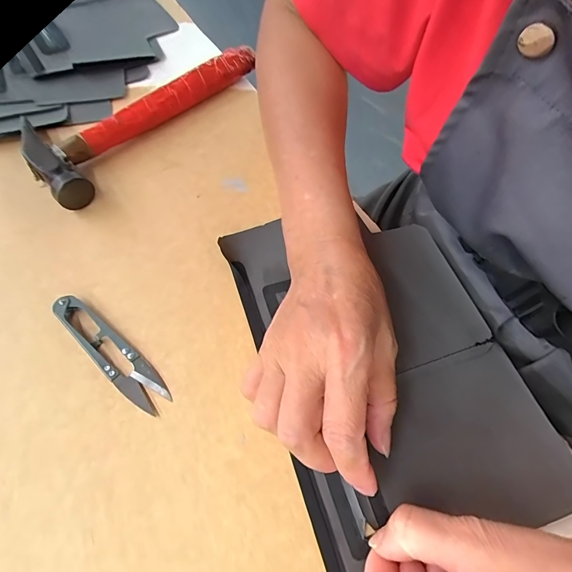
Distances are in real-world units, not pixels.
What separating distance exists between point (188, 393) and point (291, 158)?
18.0 centimetres

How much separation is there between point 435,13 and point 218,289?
0.21m

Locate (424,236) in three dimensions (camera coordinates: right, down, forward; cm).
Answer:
(11.7, -4.2, 30.3)

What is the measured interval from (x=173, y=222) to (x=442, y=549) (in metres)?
0.27

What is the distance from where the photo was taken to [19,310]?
0.25 m

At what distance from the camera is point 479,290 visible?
28.6cm

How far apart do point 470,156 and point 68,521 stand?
0.31 meters

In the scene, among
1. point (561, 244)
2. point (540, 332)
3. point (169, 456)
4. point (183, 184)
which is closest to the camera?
point (561, 244)

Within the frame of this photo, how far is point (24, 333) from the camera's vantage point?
24.6cm

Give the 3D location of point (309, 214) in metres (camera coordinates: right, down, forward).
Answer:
(0.016, -0.049, 0.246)

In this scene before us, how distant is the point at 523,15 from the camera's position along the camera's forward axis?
0.508 ft

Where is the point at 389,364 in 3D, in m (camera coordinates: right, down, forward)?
(0.061, 0.047, 0.213)

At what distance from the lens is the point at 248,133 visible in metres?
0.35

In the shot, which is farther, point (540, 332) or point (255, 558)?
point (540, 332)

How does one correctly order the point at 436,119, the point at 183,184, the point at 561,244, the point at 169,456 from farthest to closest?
the point at 183,184 → the point at 436,119 → the point at 169,456 → the point at 561,244

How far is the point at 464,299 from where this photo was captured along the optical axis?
0.28m

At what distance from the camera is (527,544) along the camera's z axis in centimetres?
15.0

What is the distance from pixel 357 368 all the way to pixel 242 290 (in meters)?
0.12

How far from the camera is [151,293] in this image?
10.50 inches

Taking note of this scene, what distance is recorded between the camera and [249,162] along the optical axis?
12.92 inches

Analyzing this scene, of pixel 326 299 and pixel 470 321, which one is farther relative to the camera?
pixel 470 321

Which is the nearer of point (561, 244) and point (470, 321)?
point (561, 244)

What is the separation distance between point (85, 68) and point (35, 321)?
27.8 centimetres
